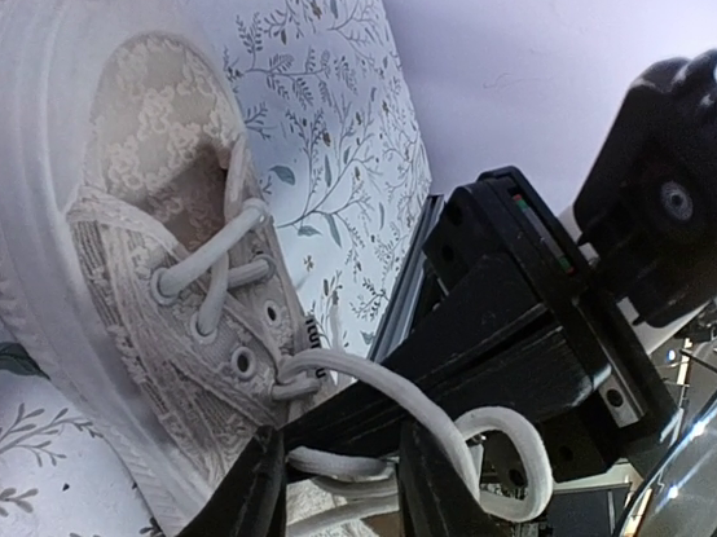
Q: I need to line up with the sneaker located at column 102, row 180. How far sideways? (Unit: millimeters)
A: 54 mm to the left
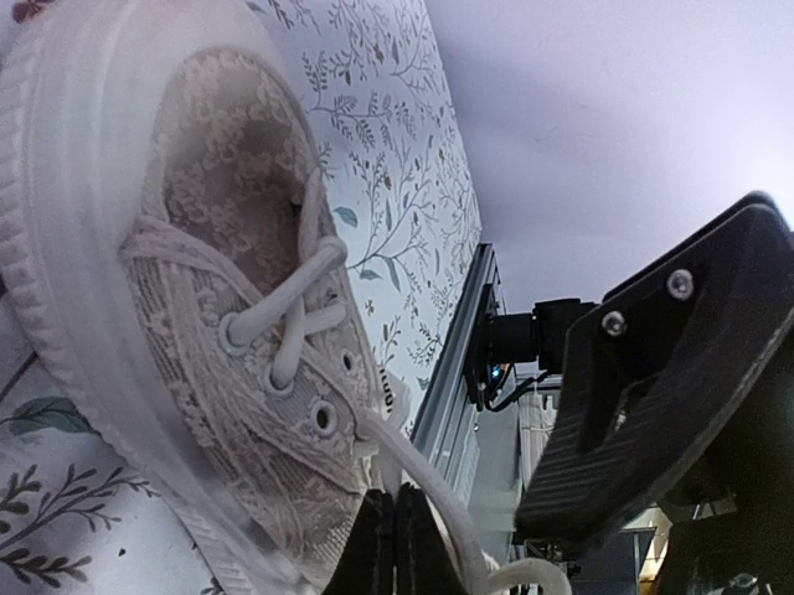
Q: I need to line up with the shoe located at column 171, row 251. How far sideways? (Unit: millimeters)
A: 40 mm to the left
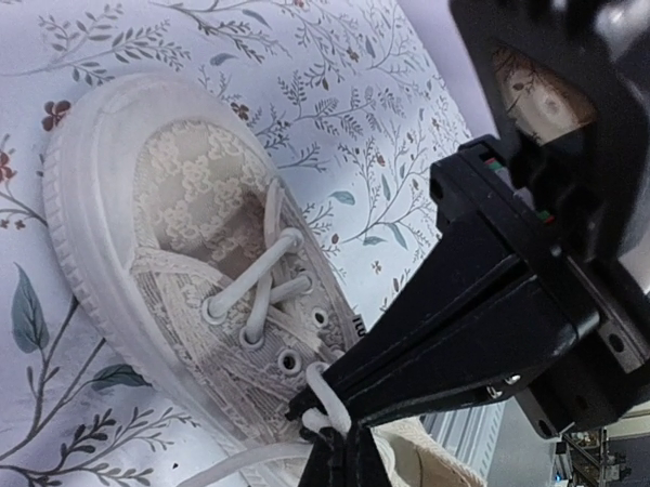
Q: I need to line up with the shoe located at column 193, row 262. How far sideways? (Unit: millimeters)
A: 47 mm to the left
